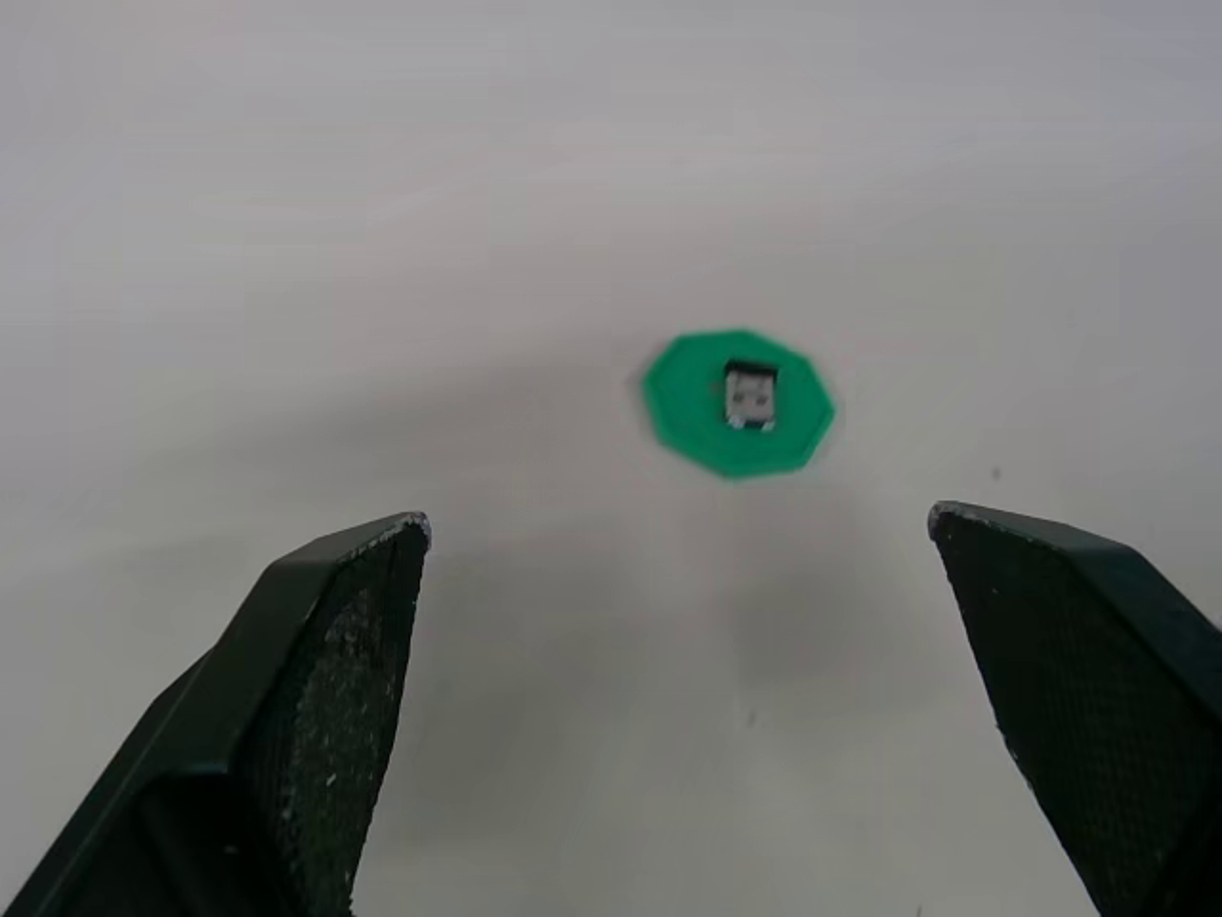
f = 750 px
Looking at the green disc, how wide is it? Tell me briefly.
I'd estimate 4.9 cm.
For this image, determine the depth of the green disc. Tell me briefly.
Roughly 19.7 cm.
